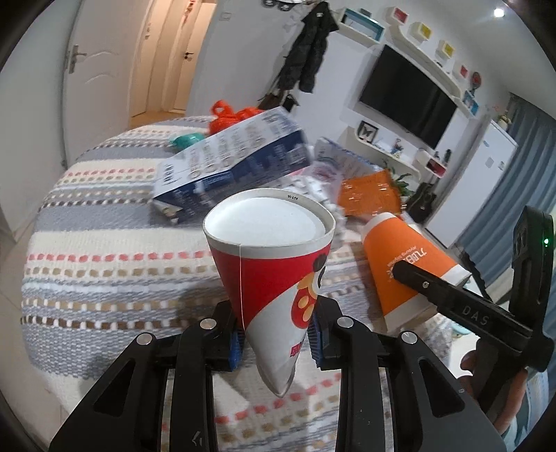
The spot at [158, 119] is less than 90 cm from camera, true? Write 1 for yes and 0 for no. 0
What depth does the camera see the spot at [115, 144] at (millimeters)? 221
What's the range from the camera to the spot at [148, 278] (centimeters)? 12.9
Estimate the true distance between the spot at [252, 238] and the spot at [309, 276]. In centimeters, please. 2.3
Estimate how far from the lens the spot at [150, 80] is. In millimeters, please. 2029
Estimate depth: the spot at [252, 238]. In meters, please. 0.072
